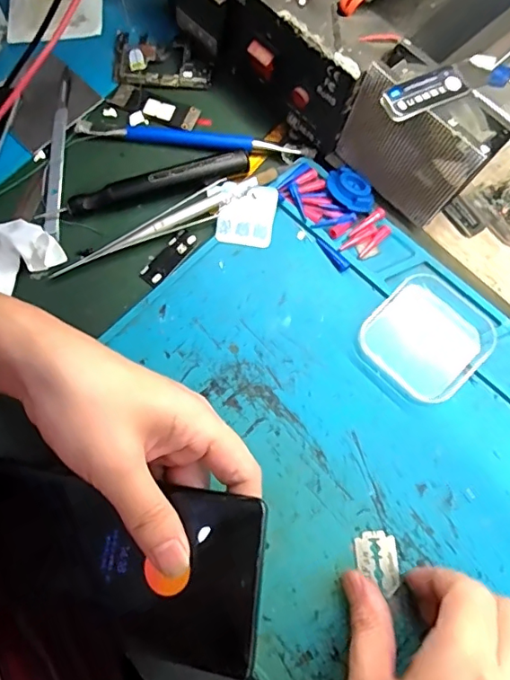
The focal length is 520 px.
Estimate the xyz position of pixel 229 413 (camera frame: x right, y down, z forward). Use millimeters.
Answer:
(-16, 43, 312)

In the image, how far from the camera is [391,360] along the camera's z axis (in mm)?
325

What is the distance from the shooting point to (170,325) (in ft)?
1.06

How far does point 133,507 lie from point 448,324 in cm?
21.3

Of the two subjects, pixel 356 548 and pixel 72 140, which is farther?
pixel 72 140

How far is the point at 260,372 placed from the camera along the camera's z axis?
0.32m

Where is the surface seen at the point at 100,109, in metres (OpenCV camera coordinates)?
(-0.112, -0.167, 0.358)

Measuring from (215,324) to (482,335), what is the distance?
0.529 ft

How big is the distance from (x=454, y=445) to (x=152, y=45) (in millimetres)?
346

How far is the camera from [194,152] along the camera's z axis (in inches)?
13.85

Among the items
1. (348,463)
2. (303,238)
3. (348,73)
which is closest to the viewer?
(348,73)

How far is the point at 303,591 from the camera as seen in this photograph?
0.29 metres

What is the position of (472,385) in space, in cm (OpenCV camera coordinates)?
(12.8, 2.6, 32.6)

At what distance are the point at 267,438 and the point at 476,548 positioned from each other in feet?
0.41

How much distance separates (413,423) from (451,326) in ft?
0.21

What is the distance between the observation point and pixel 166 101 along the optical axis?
0.36m

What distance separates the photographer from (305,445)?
311 millimetres

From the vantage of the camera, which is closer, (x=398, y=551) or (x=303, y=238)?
(x=398, y=551)

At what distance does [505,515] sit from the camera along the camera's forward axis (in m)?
0.31

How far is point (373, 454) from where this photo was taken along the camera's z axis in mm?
312

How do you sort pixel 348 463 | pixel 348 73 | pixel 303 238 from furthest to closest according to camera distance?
pixel 303 238 → pixel 348 463 → pixel 348 73

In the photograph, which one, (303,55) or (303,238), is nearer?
(303,55)

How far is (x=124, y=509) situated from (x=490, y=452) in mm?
211
